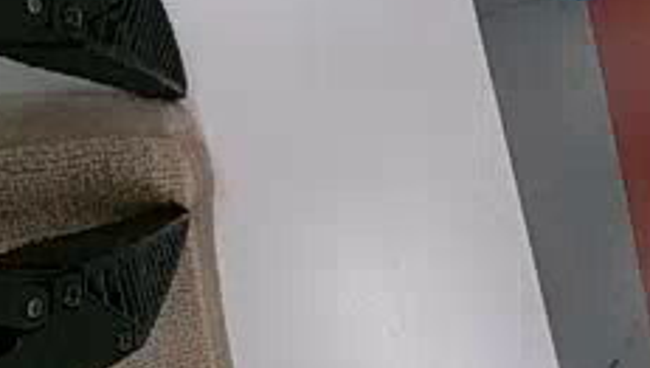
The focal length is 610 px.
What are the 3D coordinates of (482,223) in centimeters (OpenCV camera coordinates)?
(8.1, 2.0, 30.6)

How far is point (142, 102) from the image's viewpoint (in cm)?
21.2

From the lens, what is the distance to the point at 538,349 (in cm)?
33.4

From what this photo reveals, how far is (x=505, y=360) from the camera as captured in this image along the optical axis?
0.319 meters

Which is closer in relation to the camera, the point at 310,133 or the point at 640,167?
the point at 310,133

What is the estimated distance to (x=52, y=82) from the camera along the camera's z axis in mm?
201

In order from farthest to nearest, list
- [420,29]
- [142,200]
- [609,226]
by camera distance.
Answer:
[609,226]
[420,29]
[142,200]

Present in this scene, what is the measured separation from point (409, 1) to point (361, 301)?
0.449ft

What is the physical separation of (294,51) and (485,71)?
0.112 m

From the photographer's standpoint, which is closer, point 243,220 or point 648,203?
point 243,220

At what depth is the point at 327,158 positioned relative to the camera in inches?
9.95

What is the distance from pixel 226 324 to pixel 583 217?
187.7cm

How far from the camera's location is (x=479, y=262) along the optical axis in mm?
305

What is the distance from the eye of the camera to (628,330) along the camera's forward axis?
6.795 ft

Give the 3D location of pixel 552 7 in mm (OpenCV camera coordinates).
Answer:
(693, -539, 1762)

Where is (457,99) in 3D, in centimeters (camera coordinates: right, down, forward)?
(6.5, -4.1, 29.2)

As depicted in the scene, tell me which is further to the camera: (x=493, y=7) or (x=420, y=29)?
(x=493, y=7)

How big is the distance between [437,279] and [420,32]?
11.8cm

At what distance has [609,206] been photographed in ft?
6.543

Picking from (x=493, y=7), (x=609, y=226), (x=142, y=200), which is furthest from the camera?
(x=609, y=226)

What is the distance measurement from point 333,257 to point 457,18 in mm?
132

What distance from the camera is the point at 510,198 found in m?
0.316

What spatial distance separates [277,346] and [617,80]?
6.970ft
